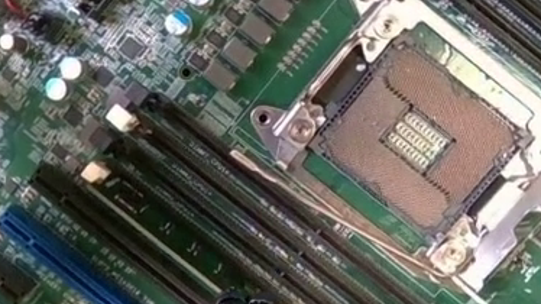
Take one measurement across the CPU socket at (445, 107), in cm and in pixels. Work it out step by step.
Actual size ≈ 6.4 cm
Opposite edges: (373, 195), (491, 52)
Apparent size = √((491 - 373)² + (195 - 52)²) = 185 px
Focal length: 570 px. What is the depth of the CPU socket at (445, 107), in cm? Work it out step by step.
Distance from the camera = focal length × actual size / apparent size = 570 × 6.4 / 185 = 19.7 cm
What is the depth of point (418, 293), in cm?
20.7
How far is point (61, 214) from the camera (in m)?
0.217
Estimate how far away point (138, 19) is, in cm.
20.7
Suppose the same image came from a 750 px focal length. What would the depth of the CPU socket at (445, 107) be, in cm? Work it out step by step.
Distance from the camera = focal length × actual size / apparent size = 750 × 6.4 / 185 = 25.9 cm
